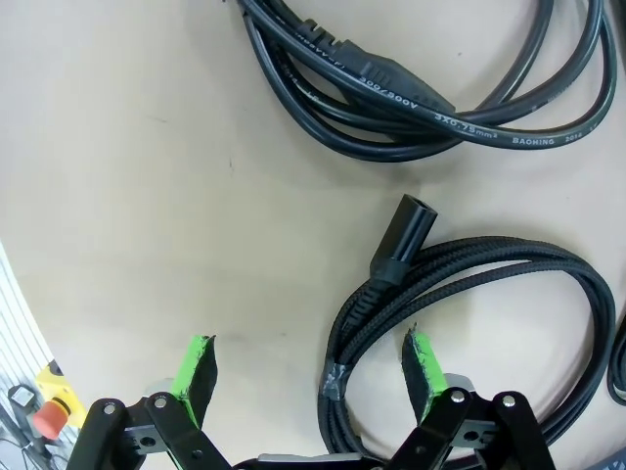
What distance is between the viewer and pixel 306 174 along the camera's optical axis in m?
0.13

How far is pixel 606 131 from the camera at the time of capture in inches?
4.57

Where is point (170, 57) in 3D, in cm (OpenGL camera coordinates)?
(-5.6, 7.3, -11.9)

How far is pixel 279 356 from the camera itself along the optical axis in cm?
15.9

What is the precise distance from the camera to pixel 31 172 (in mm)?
136

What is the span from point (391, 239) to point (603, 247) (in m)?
0.12

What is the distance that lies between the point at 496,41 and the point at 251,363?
0.584 ft

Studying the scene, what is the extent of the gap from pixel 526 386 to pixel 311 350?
12.3 cm

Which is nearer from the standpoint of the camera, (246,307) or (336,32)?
(336,32)

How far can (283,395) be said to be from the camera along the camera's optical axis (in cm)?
16.6

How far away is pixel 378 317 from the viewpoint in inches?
5.30

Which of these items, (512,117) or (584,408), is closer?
(512,117)

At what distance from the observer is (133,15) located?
0.11 meters

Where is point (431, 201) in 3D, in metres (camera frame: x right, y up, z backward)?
(0.046, 0.016, -0.132)

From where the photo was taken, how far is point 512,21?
10.6 cm

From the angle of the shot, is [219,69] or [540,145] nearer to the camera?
[540,145]

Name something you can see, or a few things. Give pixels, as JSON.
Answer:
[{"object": "braided cable", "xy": [489, 258]}]

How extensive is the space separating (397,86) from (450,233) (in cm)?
6.2
